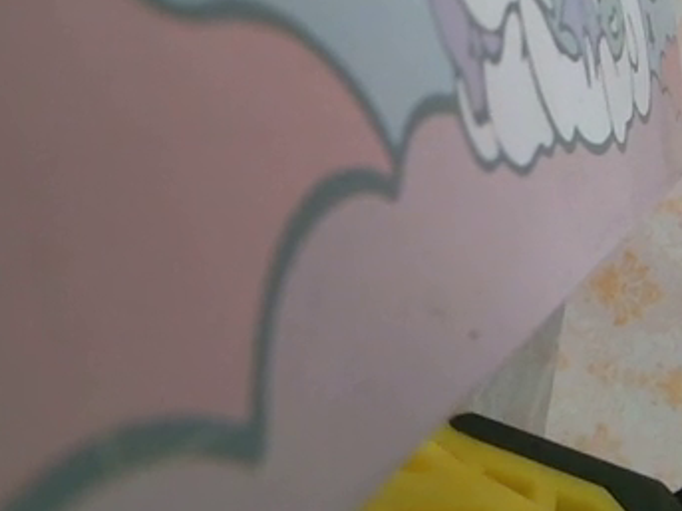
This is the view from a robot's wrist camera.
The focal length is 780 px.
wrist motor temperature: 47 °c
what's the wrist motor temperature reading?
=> 47 °c
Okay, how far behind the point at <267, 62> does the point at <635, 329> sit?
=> The depth of the point at <635, 329> exceeds that of the point at <267, 62> by 59.5 cm.
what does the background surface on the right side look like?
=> it's a pale, off-white surface with orange flower-like patterns on it.
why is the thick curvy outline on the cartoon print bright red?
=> it isn't bright red, it's a dull grey-green.
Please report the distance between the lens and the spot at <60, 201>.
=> As far as I can tell, the spot at <60, 201> is 4.4 cm from the camera.
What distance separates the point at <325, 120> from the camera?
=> Relative to the camera, the point at <325, 120> sits at a depth of 6.4 cm.
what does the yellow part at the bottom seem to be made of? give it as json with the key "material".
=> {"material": "plastic"}
